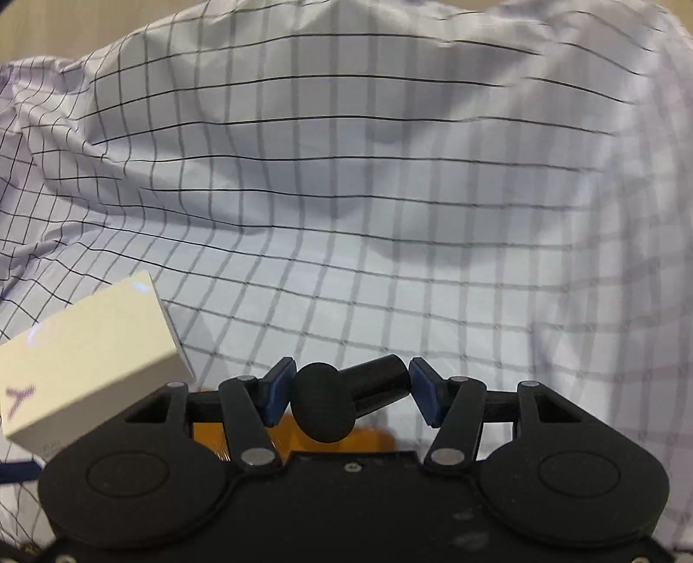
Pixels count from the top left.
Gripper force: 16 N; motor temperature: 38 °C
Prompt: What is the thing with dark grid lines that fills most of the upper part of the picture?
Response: A white checked cloth

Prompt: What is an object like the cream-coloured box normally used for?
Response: Holding or packaging things

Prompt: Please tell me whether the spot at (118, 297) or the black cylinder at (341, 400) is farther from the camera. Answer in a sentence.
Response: The spot at (118, 297) is more distant.

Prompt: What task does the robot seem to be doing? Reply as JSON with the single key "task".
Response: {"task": "holding or moving a small black cylindrical object"}

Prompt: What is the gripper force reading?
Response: 16 N

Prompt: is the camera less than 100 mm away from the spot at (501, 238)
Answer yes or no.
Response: no

